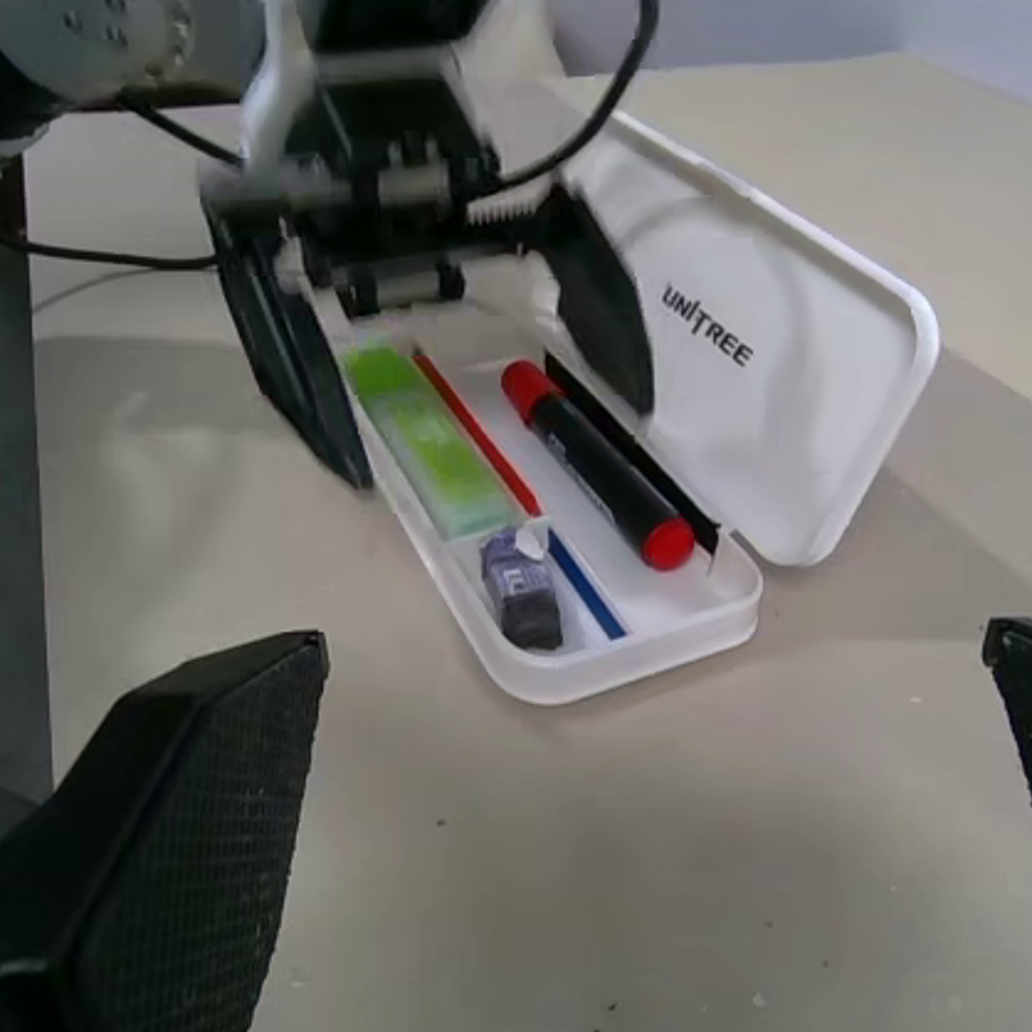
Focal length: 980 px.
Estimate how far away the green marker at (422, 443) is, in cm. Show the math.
Physical span ≈ 2.4 cm
Endpoints: (397, 459), (455, 424)
Span in the image = √((455 − 397)² + (459 − 424)²) = 68 px
Depth = focal length × physical span ÷ span in the image = 980 × 2.4 ÷ 68 = 34.6 cm
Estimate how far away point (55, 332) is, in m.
0.423
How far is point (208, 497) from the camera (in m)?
0.331
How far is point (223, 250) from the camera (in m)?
0.252
